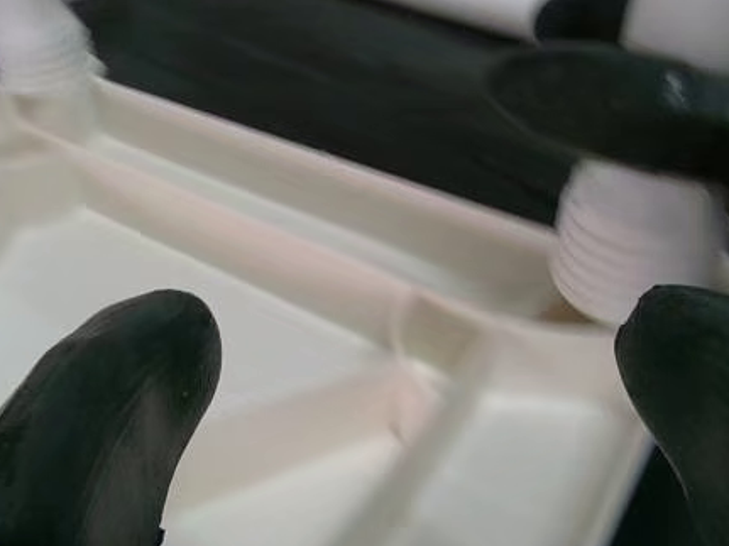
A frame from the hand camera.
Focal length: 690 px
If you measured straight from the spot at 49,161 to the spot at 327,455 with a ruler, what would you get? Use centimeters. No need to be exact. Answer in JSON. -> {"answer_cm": 19}
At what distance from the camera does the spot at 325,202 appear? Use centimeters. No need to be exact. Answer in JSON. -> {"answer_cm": 30}
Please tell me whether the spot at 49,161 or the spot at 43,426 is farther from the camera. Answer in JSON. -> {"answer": "spot at 49,161"}
